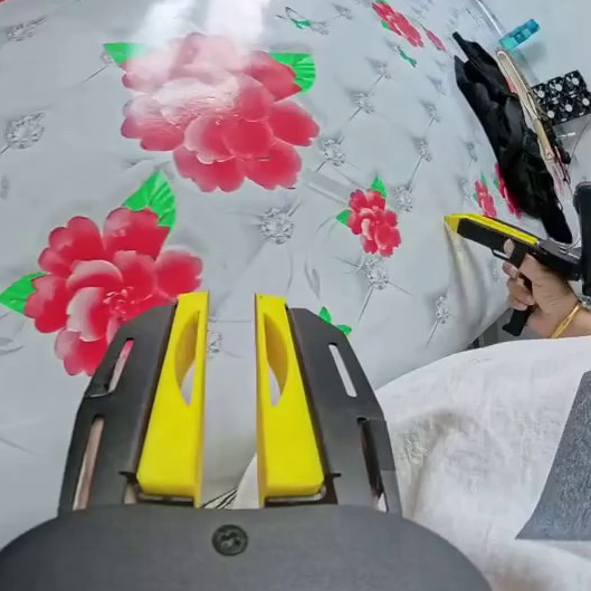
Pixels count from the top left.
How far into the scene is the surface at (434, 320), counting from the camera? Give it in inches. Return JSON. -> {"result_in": 13.7}
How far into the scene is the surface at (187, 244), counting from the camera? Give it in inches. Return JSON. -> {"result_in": 8.6}
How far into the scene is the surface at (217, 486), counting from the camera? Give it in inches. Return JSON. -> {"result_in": 8.2}
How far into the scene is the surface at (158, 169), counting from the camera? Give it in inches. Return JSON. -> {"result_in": 8.3}
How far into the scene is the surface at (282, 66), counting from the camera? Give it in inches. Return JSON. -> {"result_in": 11.4}
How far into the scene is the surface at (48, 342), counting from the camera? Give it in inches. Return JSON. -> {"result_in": 6.4}
